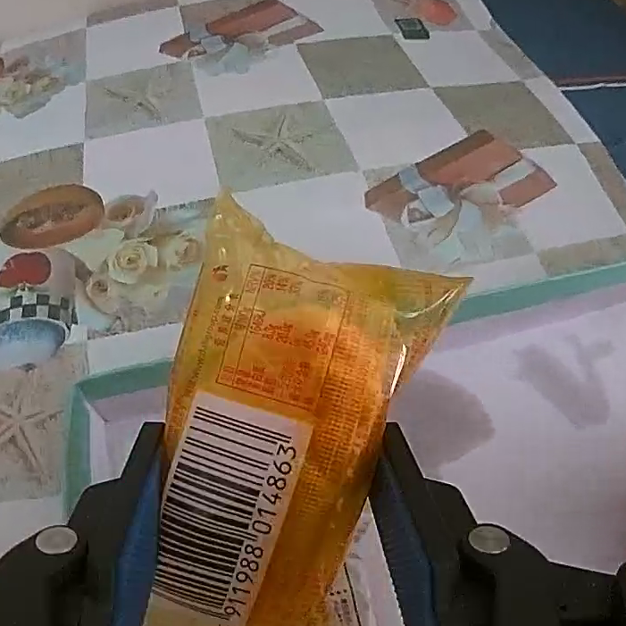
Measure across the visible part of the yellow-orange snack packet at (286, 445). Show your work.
Real size ≈ 4.1 cm
Edge pixels: (166, 413), (373, 469)
Size in the image = sqrt((373 - 166)^2 + (469 - 413)^2) = 214 px
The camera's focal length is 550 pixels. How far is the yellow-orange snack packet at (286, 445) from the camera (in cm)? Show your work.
Depth = focal length * real size / size in the image = 550 * 4.1 / 214 = 10.5 cm
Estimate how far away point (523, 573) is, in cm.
6.7
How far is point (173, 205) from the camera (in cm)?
24.9
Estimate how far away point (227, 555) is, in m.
0.097
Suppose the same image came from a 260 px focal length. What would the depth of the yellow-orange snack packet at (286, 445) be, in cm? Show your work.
Depth = focal length * real size / size in the image = 260 * 4.1 / 214 = 5.0 cm
